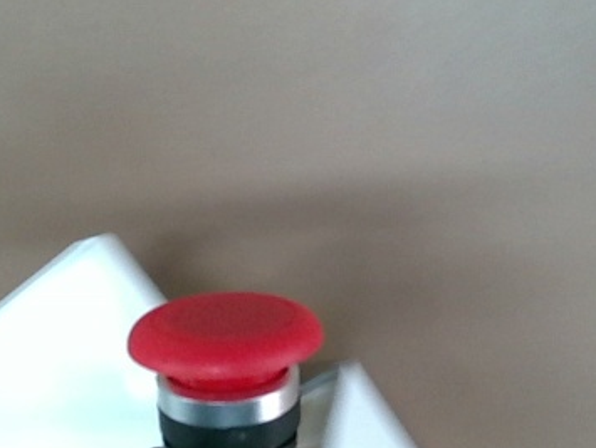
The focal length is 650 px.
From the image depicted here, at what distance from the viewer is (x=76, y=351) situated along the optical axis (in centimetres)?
30.4

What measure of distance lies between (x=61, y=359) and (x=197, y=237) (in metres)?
0.153

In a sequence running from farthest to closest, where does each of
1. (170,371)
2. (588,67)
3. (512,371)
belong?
(512,371)
(588,67)
(170,371)

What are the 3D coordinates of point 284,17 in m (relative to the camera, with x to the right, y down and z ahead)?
(-0.008, -0.122, 0.403)

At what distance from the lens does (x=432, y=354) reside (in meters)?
0.433

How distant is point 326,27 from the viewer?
40.1 centimetres

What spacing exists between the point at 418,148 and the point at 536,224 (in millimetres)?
86

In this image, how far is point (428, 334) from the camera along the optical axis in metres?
0.430

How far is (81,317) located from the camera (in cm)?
29.9

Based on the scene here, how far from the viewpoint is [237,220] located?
43.4 cm

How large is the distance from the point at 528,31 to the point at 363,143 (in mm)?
112

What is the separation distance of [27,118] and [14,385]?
0.658 feet

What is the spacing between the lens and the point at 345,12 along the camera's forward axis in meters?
0.398

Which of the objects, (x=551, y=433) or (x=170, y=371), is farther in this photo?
(x=551, y=433)

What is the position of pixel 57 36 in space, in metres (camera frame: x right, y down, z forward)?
(-0.154, -0.119, 0.426)

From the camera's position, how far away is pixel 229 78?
416 mm

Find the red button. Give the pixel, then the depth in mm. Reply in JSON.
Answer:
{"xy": [227, 334], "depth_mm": 122}

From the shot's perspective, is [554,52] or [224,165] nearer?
[554,52]
